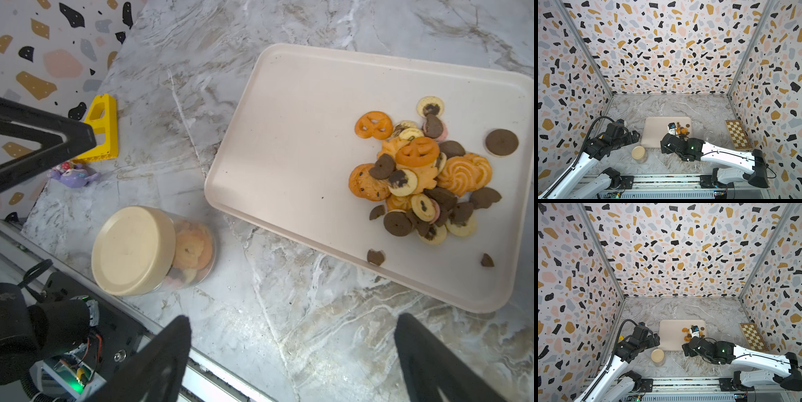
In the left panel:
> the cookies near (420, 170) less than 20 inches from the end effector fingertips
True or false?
True
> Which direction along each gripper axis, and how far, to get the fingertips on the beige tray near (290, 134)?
0 inches left, 1 inch up, 11 inches forward
